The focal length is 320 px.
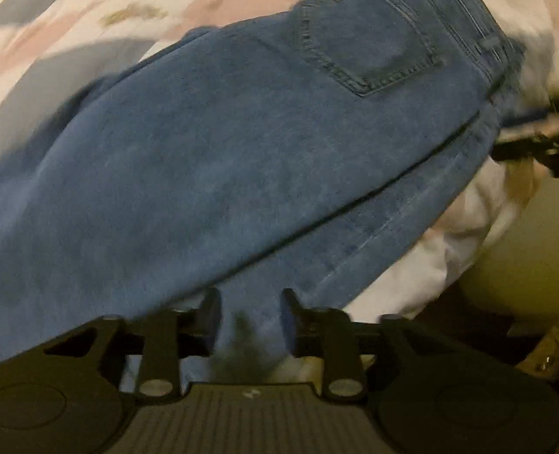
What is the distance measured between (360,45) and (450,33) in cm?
10.9

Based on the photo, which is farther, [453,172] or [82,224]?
[453,172]

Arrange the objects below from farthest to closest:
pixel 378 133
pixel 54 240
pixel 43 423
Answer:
pixel 378 133, pixel 54 240, pixel 43 423

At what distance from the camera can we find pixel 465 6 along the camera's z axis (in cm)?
24.9

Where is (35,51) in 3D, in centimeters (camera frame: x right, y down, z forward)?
(-28.5, -21.1, 26.0)

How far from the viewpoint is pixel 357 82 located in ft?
0.832

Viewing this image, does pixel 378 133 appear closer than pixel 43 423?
No

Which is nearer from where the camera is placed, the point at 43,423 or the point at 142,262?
the point at 43,423

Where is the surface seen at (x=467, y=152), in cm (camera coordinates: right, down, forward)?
(17.3, -6.7, 25.5)

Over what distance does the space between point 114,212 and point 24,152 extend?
127mm

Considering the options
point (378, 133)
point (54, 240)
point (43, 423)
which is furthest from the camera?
point (378, 133)

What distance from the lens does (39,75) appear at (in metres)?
0.247

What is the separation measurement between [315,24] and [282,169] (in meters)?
0.152

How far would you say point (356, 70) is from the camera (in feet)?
0.835

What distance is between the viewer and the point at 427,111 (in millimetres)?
254

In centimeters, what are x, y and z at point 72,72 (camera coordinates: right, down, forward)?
(-20.7, -15.9, 25.3)

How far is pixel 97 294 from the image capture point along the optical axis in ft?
0.637

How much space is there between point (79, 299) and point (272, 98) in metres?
0.210

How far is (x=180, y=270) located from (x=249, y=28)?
212 mm

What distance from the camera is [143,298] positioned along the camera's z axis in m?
0.199

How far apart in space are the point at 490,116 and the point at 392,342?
289mm

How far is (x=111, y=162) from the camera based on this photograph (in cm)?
21.3

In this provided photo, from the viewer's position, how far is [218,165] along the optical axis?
0.225 meters
